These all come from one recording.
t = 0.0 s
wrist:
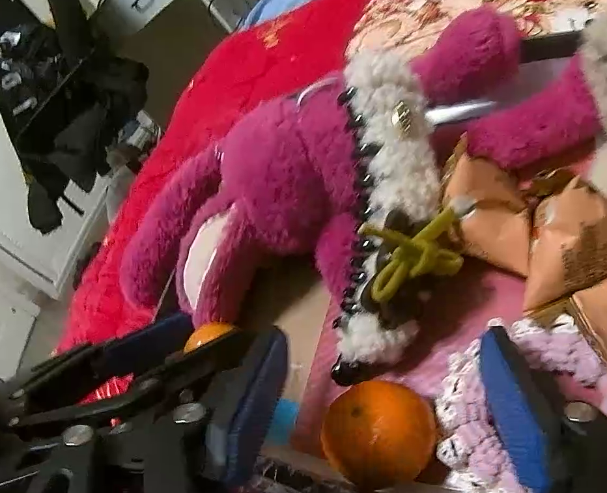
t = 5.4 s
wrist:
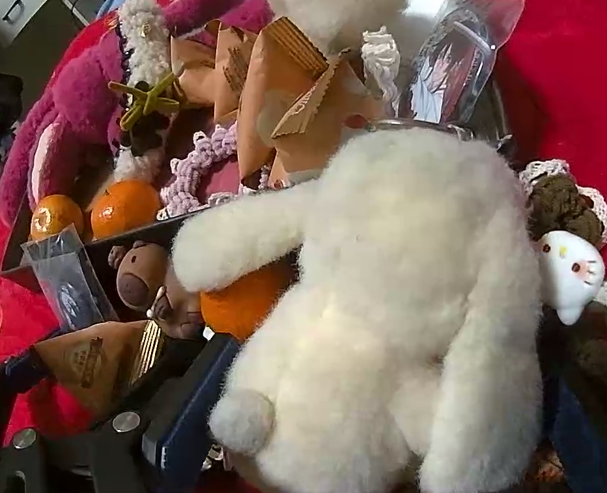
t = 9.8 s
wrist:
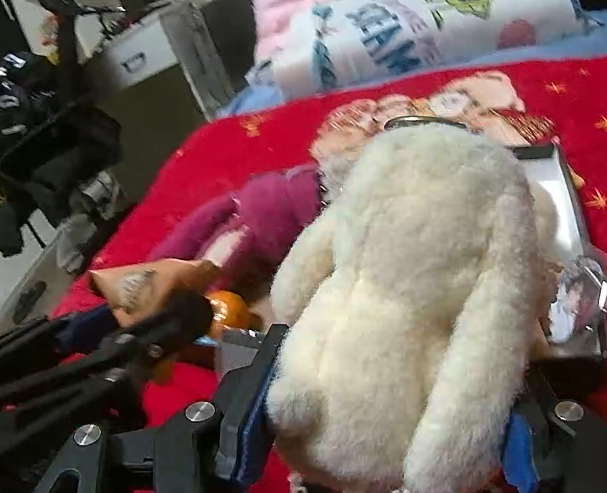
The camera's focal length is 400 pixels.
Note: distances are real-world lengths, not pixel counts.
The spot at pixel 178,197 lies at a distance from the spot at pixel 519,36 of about 627 mm.
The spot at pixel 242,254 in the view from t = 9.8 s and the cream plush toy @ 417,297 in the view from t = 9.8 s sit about 244 mm from each other.
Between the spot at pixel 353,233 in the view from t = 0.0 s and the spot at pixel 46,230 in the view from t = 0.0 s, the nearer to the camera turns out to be the spot at pixel 353,233 in the view from t = 0.0 s.
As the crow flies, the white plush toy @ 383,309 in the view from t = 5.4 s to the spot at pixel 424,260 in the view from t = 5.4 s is 13 mm.
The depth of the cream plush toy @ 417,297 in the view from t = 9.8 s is 85 mm.
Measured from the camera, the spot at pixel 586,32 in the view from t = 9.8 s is 523 mm away.
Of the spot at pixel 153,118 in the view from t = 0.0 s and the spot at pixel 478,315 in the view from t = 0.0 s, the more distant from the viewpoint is the spot at pixel 153,118 in the view from t = 0.0 s.
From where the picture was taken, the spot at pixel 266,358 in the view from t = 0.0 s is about 103 mm away.
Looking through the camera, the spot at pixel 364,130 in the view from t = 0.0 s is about 149 mm away.
